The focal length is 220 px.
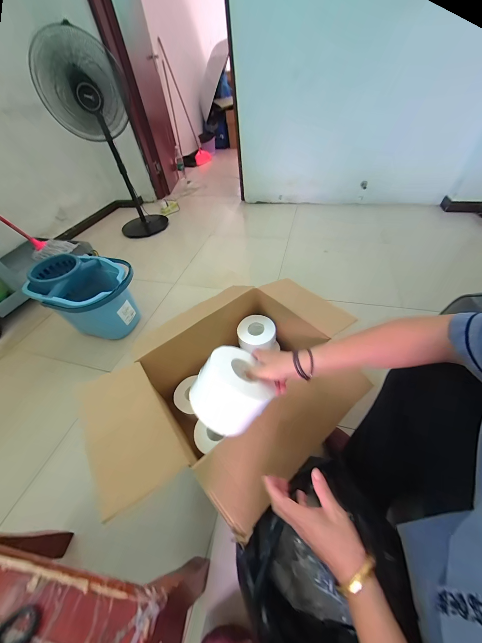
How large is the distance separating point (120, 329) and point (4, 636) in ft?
2.727

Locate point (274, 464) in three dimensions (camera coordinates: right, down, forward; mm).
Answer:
(71, 305, 470)

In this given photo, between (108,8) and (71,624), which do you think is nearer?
(71,624)

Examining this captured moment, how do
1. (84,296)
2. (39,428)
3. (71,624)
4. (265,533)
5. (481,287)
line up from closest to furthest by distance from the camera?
1. (71,624)
2. (265,533)
3. (39,428)
4. (84,296)
5. (481,287)

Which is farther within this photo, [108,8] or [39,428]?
[108,8]

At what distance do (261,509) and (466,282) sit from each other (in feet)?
5.610

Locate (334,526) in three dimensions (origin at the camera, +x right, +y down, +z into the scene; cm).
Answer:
(12.0, 26.2, 28.0)

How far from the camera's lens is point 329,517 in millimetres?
286

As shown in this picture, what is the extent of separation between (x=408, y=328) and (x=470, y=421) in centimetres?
26.2

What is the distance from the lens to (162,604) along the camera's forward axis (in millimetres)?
254

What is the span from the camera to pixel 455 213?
135.5 cm

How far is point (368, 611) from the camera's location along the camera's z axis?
23.8 centimetres

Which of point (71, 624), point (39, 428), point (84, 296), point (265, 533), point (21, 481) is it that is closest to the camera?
point (71, 624)

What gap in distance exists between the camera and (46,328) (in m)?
1.097

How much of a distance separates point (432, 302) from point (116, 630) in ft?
6.011

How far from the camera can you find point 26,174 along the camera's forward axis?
1.288 m

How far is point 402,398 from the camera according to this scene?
1.506 feet

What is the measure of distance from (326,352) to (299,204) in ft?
5.535

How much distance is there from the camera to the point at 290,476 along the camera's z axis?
1.525ft

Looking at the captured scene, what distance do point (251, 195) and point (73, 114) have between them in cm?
112.1

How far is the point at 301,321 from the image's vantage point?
0.637 meters

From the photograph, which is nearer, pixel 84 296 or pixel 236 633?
pixel 236 633

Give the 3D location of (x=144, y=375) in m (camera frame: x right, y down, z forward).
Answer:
(-0.250, 0.140, 0.568)
